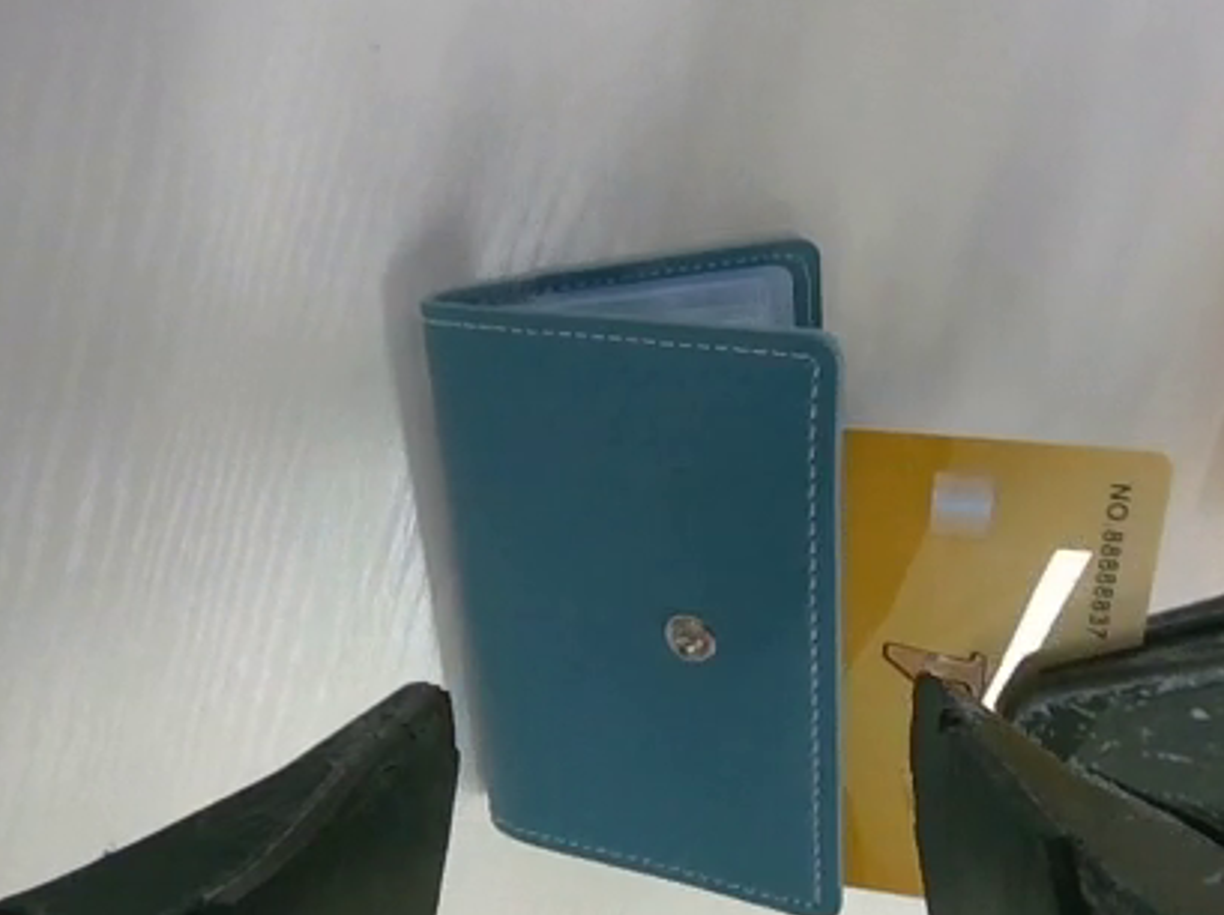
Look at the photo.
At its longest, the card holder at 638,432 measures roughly 0.114 meters.
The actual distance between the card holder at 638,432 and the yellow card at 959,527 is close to 0.050 meters.
